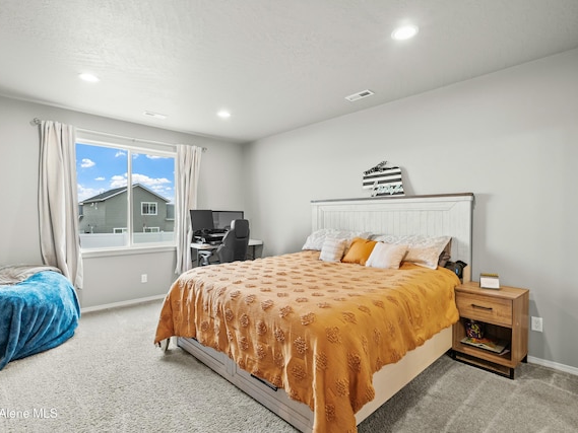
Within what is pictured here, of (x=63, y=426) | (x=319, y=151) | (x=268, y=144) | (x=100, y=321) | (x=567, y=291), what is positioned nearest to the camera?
(x=63, y=426)

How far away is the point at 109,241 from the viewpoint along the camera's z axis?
13.5 ft

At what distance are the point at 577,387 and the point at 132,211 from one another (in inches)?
196

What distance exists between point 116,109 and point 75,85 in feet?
2.23

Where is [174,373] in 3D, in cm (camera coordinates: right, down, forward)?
(-90, 123, 232)

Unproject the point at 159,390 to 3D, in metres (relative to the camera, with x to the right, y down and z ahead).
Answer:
(-0.91, 1.23, 2.09)

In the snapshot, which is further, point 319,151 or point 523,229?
point 319,151

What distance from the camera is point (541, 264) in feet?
8.48

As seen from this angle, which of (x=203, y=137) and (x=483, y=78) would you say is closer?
(x=483, y=78)

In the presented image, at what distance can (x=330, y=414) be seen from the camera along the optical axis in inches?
55.6

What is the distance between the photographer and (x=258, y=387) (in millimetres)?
1963

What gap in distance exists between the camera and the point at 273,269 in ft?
9.41

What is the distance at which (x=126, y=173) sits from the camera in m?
4.28

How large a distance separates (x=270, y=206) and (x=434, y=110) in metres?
2.81

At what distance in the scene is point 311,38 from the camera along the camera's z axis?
221cm

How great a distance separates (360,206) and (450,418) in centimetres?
234

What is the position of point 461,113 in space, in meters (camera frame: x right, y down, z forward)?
(1.68, -1.01, 3.01)

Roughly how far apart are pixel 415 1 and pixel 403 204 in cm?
198

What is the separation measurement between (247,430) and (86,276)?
317cm

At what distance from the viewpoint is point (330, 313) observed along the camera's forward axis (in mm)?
1642

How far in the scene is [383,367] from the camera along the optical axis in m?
1.80

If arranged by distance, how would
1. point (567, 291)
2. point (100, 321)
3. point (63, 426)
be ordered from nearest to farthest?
point (63, 426) < point (567, 291) < point (100, 321)

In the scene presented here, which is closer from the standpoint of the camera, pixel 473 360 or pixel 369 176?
pixel 473 360
